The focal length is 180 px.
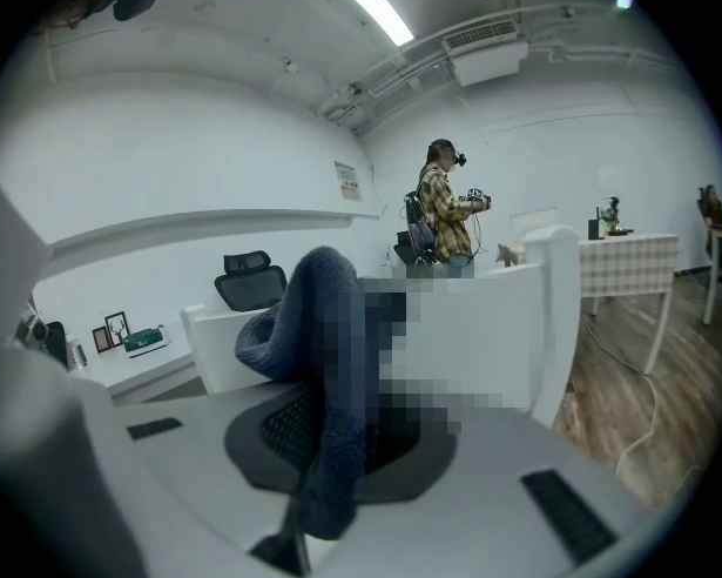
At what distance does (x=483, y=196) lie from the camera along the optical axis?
0.878 metres

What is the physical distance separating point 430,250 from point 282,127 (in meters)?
1.929

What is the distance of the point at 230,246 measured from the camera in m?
1.156

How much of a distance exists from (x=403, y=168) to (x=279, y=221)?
1.955 meters

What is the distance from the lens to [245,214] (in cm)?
121.8

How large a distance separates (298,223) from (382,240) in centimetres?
142.2

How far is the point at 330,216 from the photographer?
6.598 ft

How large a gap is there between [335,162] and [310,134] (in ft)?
1.525

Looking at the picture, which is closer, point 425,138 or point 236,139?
point 236,139

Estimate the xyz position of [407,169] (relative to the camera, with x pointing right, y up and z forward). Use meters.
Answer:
(0.696, 1.717, 2.250)

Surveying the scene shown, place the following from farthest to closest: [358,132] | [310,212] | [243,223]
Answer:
[358,132], [310,212], [243,223]

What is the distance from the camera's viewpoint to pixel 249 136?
1.103 meters

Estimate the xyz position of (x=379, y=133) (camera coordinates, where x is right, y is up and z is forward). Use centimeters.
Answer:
(33.1, 247.2, 228.3)

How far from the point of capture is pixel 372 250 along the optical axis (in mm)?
2569

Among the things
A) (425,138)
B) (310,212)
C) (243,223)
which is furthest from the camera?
(425,138)

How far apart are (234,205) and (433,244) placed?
1.433m

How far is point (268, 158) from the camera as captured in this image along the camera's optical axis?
1.269 metres

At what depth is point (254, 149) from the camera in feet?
3.786

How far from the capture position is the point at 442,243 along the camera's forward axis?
100.9cm

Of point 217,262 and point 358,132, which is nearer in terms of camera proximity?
point 217,262

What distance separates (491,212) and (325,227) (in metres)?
2.006

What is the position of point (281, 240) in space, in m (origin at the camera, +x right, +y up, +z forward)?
(-0.732, 0.450, 1.509)
